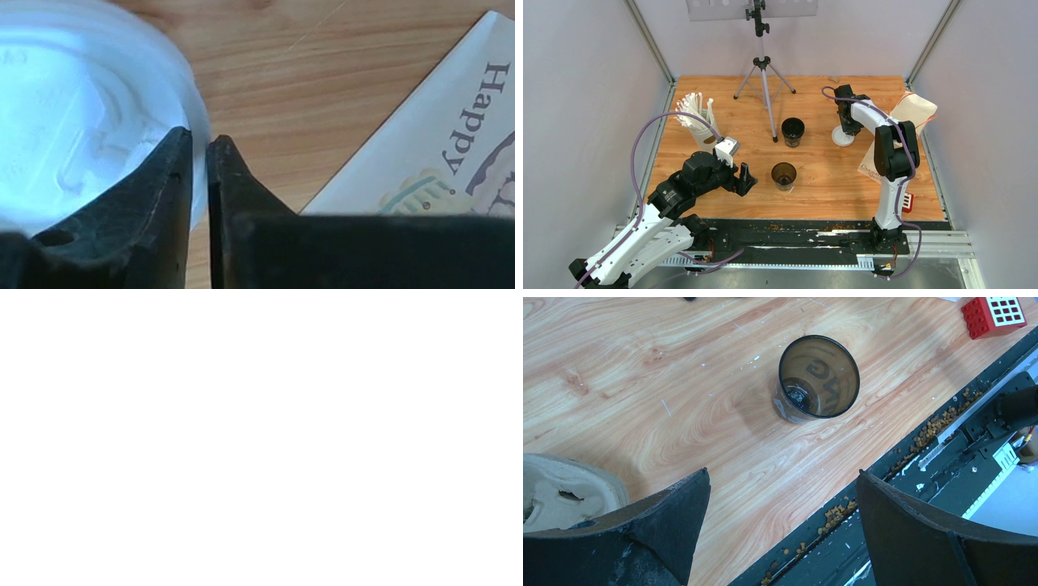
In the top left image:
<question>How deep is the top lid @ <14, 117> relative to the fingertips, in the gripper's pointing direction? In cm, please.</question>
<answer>0.6 centimeters</answer>
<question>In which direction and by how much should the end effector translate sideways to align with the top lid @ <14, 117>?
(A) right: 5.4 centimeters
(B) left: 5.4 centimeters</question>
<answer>B</answer>
